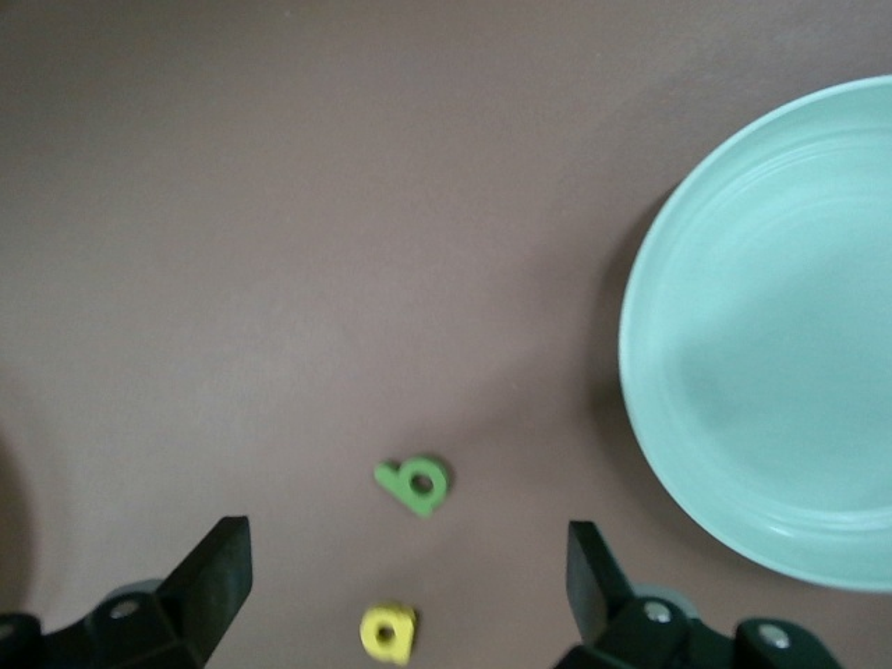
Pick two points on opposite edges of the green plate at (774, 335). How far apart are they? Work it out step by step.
Actual span ≈ 17.4 cm
Opposite edges: (755, 120), (755, 560)
Apparent span = 560 - 120 = 440 px
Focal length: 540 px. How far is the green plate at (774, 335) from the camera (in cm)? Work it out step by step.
Distance = focal length · actual span / apparent span = 540 · 17.4 / 440 = 21.4 cm
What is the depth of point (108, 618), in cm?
10.2
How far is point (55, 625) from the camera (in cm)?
28.8
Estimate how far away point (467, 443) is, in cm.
25.2
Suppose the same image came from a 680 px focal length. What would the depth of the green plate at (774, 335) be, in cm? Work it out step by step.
Distance = focal length · actual span / apparent span = 680 · 17.4 / 440 = 26.9 cm
